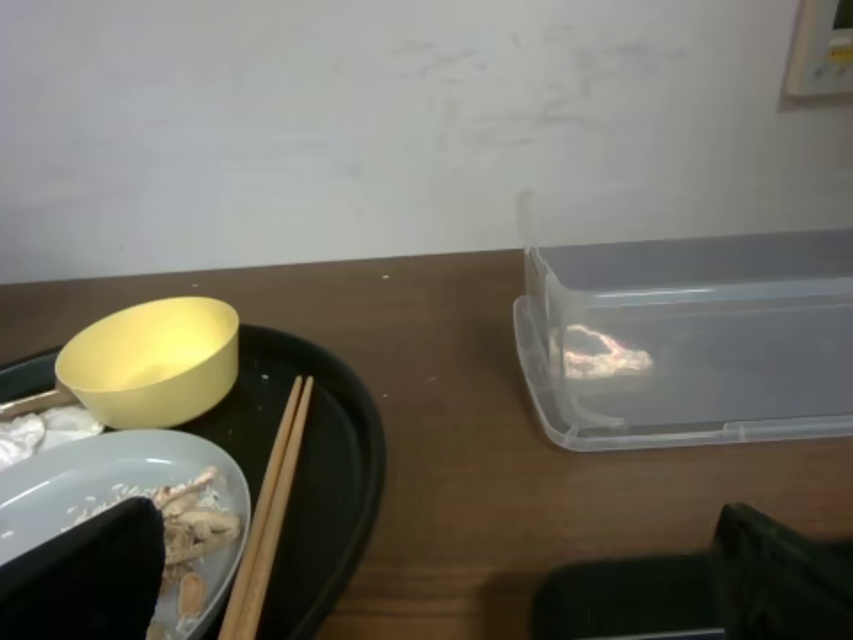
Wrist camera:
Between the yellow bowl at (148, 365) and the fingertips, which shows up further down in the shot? The fingertips are further down in the shot.
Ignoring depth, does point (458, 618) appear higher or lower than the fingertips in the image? Point (458, 618) is lower in the image.
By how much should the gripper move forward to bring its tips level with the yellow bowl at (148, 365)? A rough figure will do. 31 centimeters along the approach axis.
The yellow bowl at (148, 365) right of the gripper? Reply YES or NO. NO
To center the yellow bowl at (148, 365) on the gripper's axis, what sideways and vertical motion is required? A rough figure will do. You'd move 22 centimeters left and 14 centimeters down.
